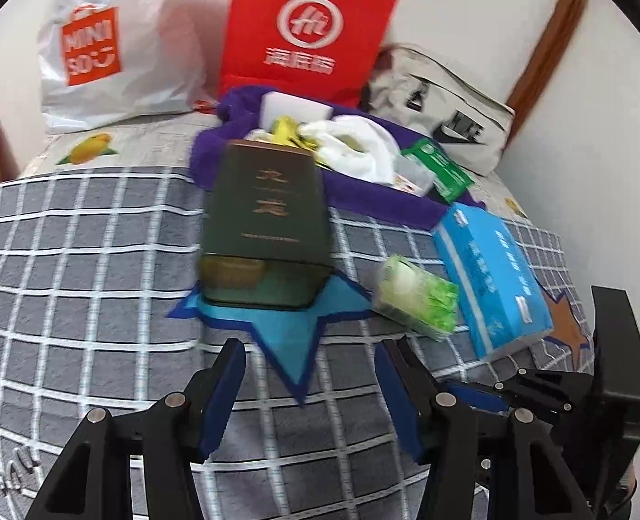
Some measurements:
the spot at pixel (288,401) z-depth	162 mm
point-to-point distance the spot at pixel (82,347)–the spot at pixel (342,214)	257 mm
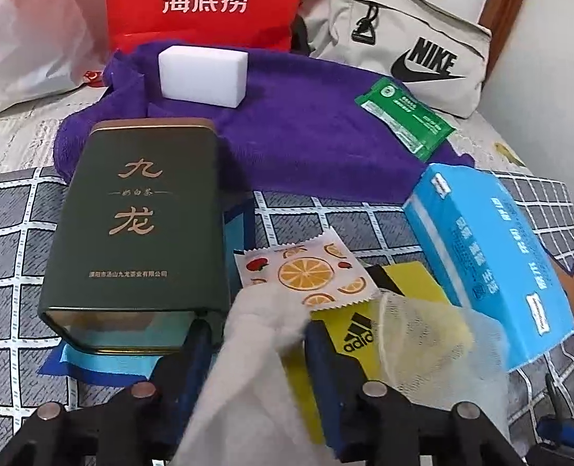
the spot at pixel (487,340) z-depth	141 mm
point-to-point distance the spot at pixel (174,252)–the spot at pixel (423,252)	194 mm
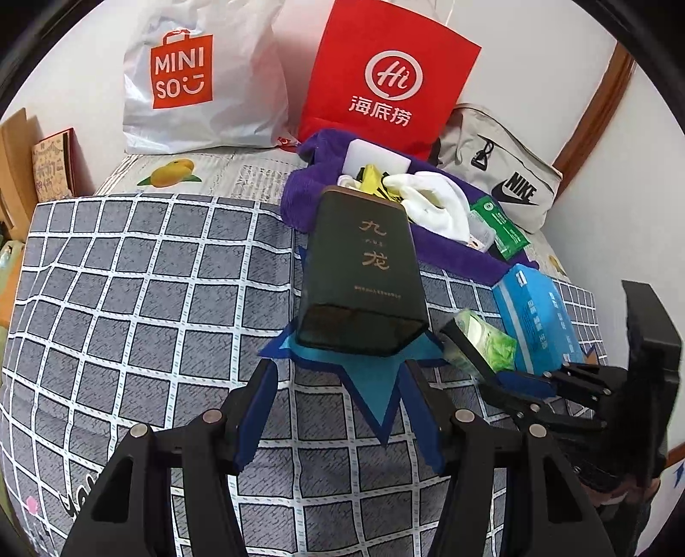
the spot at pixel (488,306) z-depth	279 mm
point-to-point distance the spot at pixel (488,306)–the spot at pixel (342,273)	216 mm
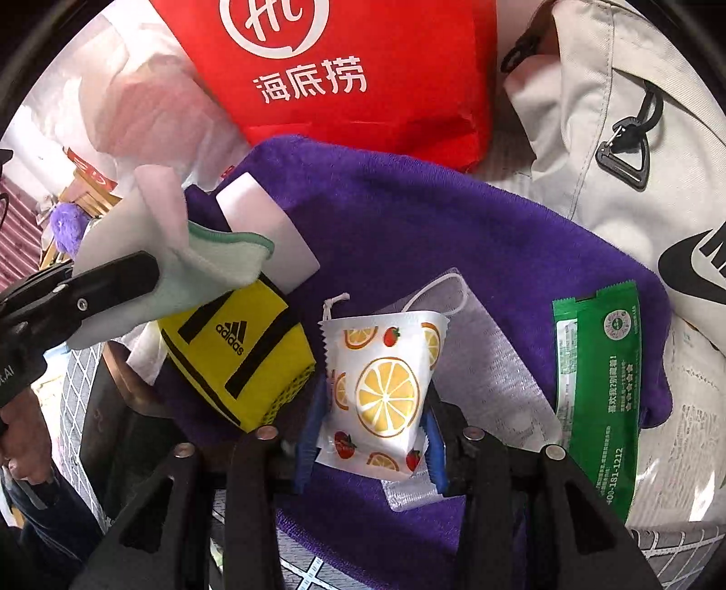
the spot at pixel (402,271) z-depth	166 mm
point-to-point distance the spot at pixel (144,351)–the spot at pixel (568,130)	294 mm
